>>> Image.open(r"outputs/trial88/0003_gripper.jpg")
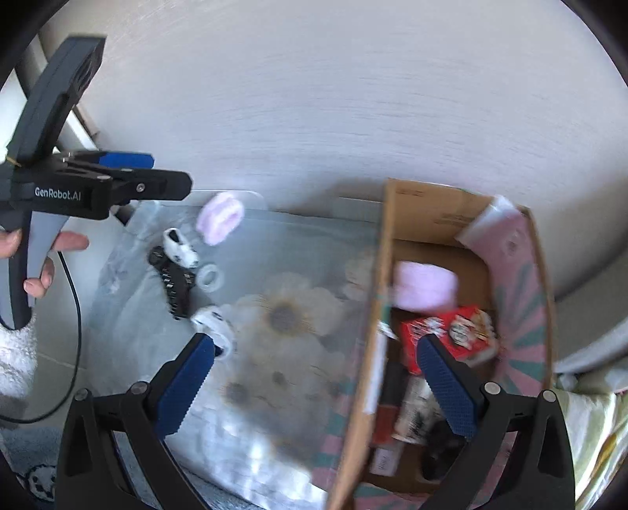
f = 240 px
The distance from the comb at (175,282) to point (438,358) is 32.6 centimeters.
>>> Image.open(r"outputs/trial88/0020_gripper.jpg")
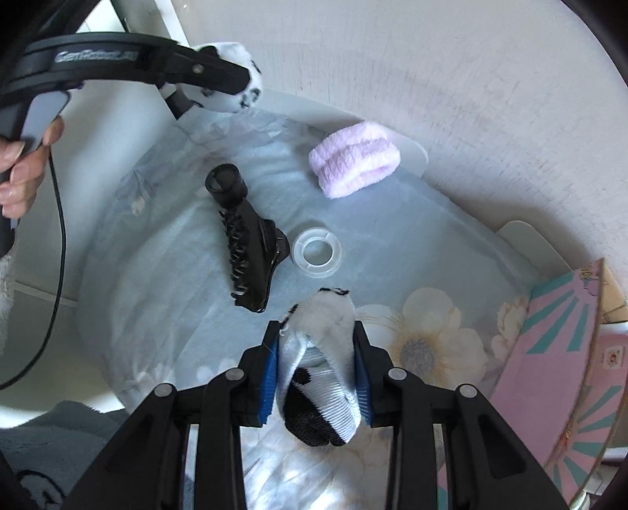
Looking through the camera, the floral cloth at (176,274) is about 20.0 centimeters away.
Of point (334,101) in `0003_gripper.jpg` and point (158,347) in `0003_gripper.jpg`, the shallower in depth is point (334,101) in `0003_gripper.jpg`.
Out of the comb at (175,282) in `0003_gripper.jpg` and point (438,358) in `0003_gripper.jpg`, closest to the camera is point (438,358) in `0003_gripper.jpg`.
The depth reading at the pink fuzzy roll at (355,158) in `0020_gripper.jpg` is 18.4 centimeters.
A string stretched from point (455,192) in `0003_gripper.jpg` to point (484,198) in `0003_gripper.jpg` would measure 3.5 centimeters.
